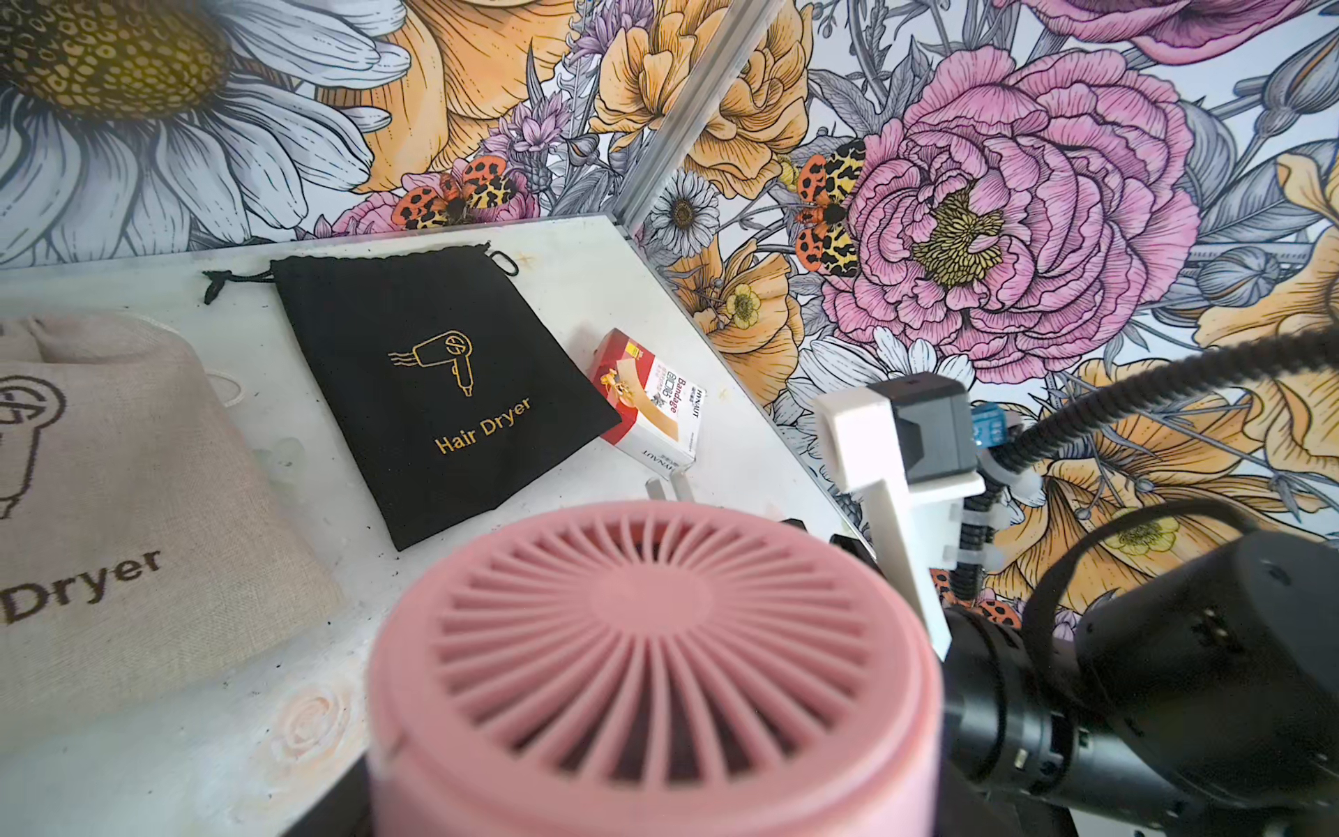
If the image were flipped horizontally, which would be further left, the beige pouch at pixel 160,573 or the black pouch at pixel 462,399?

The black pouch

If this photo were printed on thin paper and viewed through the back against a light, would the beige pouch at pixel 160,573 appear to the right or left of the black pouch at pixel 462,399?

Right

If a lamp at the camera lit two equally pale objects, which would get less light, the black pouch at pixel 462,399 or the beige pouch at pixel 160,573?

The black pouch

